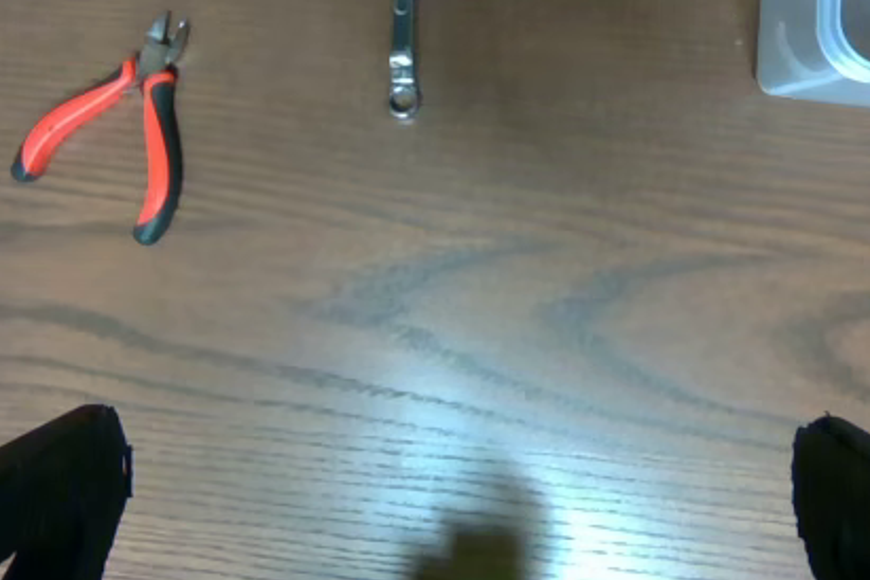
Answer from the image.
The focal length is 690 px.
**Scanning the image like a line of English text, which would you come to first, the pliers located at column 149, row 70 or the silver wrench located at column 403, row 100?**
the pliers

**Would a robot that believes the silver wrench located at column 403, row 100 is further right than the pliers located at column 149, row 70 in this view be mistaken?**
no

